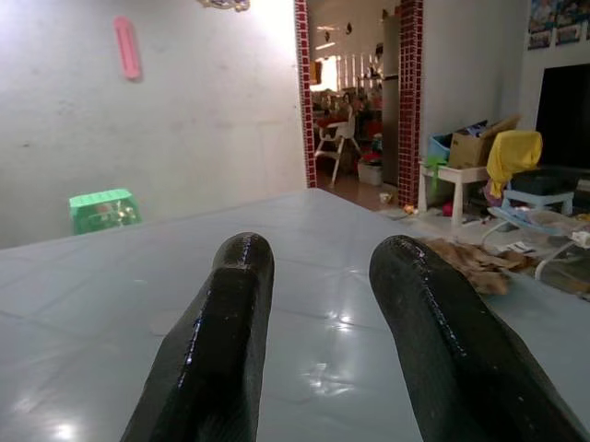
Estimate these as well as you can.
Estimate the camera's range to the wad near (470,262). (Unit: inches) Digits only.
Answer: 17.1
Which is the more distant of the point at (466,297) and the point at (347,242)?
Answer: point at (347,242)
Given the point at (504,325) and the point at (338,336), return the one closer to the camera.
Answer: point at (504,325)
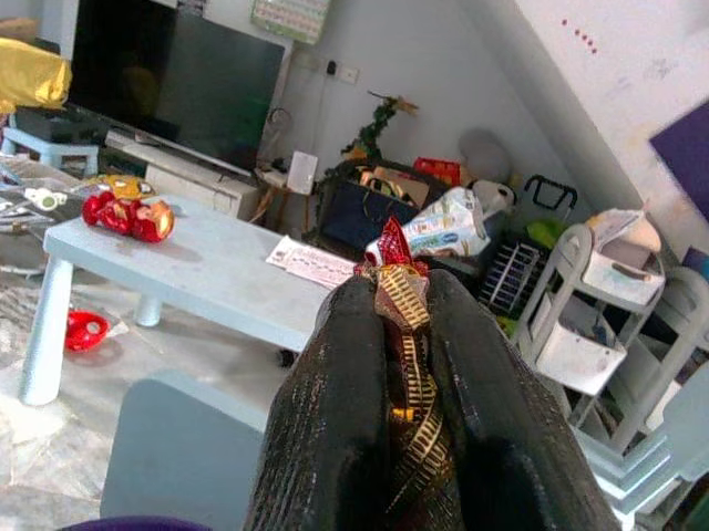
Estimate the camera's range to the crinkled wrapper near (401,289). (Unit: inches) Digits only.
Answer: 3.1
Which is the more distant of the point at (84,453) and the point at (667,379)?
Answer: point at (667,379)
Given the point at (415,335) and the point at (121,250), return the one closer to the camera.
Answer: point at (415,335)
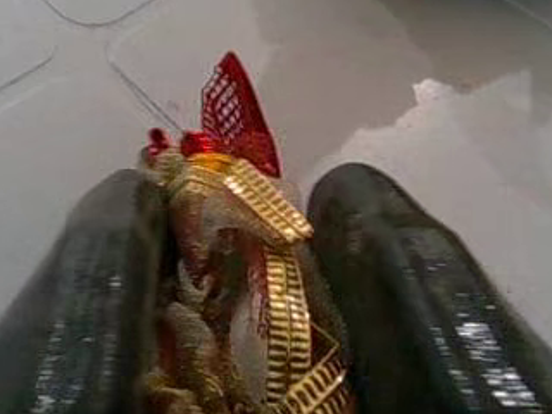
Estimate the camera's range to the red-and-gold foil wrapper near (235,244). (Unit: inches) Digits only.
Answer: 3.7
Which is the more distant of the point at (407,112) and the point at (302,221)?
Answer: point at (407,112)
